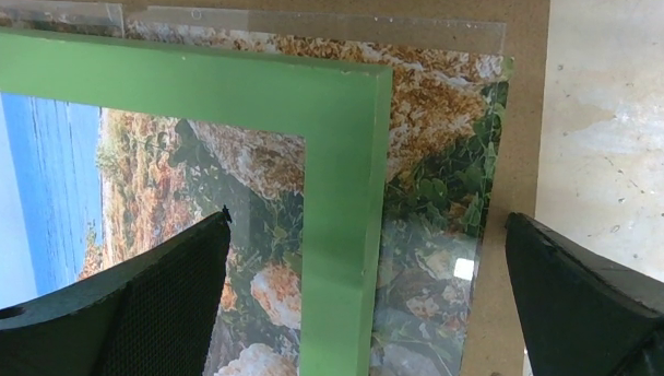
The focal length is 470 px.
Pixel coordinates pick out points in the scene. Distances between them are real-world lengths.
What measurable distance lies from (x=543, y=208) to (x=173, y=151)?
13.6 cm

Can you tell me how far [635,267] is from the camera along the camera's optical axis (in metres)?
0.14

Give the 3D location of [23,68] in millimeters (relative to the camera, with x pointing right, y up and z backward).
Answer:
(-106, 41, -168)

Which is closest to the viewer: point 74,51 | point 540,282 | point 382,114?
point 540,282

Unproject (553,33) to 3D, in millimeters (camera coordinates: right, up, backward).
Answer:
(65, 45, -131)

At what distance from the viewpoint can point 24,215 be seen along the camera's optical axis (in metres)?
0.22

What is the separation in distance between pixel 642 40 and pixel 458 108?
0.179 ft

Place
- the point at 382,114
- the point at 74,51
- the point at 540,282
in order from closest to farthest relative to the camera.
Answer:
the point at 540,282 → the point at 382,114 → the point at 74,51

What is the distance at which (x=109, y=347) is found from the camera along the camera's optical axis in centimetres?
8.4

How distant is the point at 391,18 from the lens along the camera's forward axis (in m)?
0.14

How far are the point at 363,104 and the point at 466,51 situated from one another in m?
0.04

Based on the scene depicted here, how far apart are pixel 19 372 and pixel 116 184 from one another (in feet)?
0.48

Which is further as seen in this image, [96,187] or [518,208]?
[96,187]

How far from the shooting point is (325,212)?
14.3cm

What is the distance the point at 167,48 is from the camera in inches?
5.74

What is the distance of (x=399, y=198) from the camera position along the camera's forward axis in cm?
16.0

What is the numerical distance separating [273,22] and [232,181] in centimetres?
6.1

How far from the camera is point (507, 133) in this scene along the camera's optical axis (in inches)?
5.58

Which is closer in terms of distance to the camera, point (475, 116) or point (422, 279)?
point (475, 116)

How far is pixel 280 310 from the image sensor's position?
0.19 meters

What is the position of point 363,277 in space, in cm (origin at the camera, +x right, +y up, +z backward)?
(1.0, -2.7, -14.7)

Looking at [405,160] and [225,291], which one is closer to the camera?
[405,160]

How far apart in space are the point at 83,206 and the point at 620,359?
205mm
